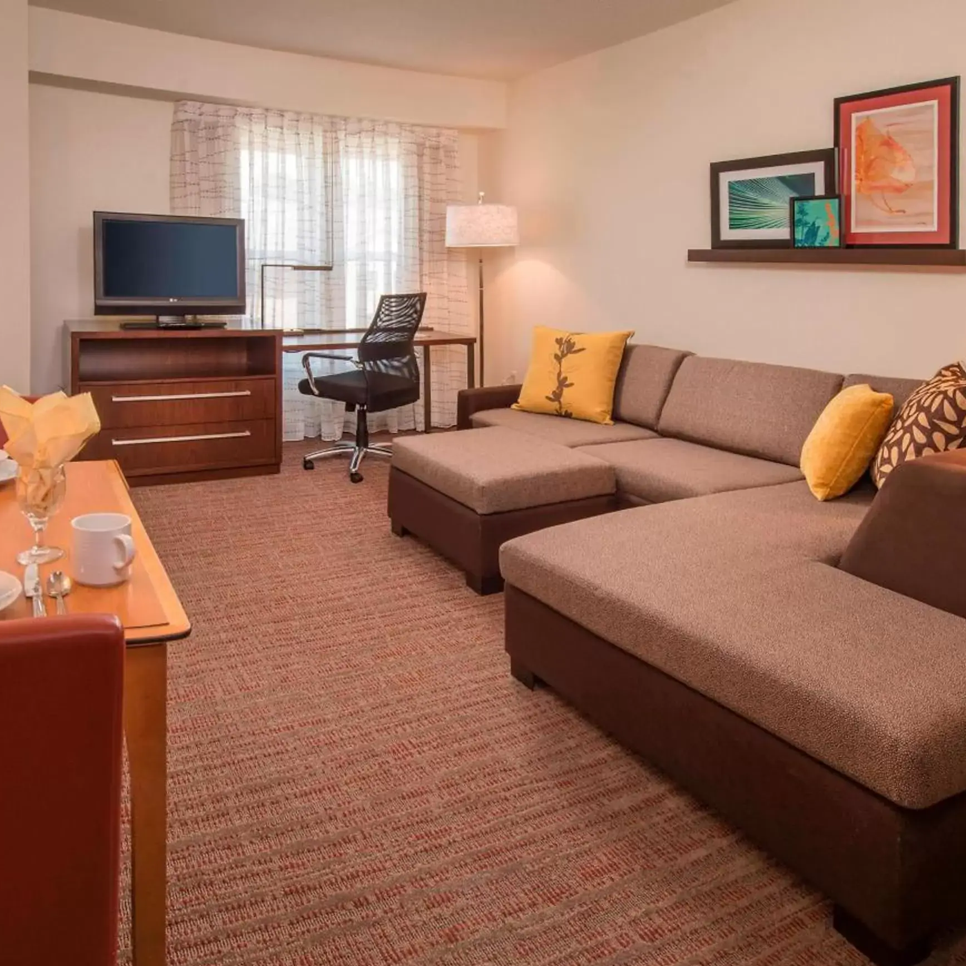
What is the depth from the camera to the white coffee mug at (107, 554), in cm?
135.3
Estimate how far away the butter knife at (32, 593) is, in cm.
132.3
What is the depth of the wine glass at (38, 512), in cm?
149.9
